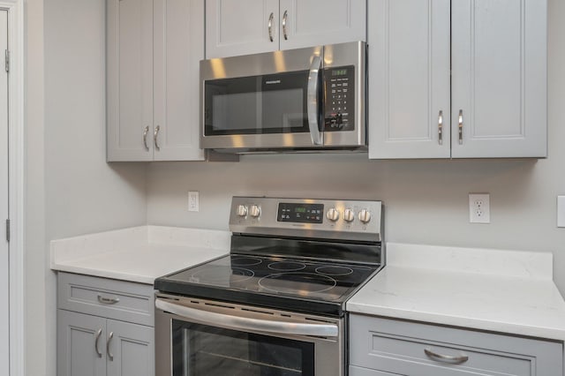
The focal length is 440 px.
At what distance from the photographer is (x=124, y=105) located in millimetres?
2236

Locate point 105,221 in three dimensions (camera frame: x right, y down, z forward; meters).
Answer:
(-0.92, 0.18, 2.31)

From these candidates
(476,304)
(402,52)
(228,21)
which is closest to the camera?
(476,304)

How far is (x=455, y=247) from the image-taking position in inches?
73.5

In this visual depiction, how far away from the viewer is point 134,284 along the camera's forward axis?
1.82 meters

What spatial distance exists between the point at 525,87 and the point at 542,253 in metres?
0.67

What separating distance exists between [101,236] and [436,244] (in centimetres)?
162

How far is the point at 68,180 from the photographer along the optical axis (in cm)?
210

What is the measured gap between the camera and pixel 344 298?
145cm

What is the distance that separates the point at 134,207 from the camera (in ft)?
8.25

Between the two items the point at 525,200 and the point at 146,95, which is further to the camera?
the point at 146,95

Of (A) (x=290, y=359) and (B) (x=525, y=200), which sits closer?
(A) (x=290, y=359)

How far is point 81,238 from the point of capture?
2.15 metres

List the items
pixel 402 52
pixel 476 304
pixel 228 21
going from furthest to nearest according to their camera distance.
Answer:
pixel 228 21 → pixel 402 52 → pixel 476 304

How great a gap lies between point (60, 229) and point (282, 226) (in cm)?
103

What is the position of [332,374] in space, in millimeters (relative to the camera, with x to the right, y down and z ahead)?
(159, 596, 1417)

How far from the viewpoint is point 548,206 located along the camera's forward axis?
175cm

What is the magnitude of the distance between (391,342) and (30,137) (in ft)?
5.70

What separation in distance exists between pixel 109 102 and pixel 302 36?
3.56 feet

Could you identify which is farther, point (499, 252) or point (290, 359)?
point (499, 252)

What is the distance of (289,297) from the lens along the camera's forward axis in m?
1.48

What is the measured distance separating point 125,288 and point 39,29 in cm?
121

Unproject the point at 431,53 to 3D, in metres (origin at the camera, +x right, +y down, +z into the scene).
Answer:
(0.54, -0.49, 1.62)
